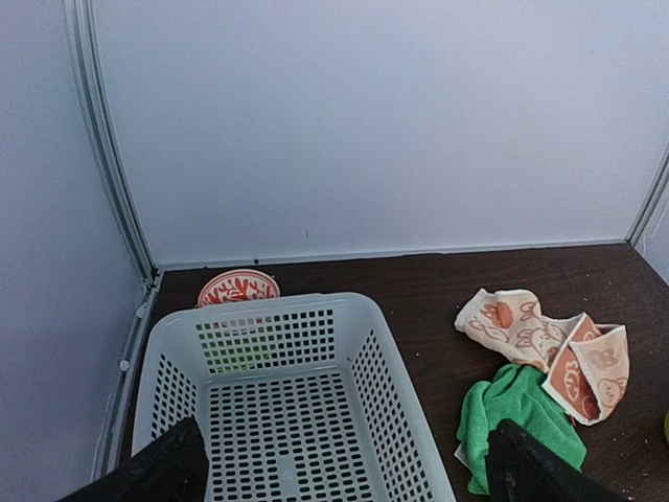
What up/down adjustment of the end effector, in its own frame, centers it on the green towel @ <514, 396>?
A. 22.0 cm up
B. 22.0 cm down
B. 22.0 cm down
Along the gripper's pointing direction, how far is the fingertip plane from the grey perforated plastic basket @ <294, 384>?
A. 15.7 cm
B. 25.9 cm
B. 25.9 cm
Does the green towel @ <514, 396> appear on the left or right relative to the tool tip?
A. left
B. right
B. right
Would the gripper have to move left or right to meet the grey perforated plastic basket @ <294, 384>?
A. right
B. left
B. left
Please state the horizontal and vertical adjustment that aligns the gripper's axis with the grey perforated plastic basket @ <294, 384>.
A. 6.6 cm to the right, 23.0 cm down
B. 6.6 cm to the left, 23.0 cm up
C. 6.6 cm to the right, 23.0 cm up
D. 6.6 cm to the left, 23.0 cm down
D. 6.6 cm to the left, 23.0 cm down
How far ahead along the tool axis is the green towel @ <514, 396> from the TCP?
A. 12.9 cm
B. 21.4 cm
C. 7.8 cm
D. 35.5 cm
B. 21.4 cm
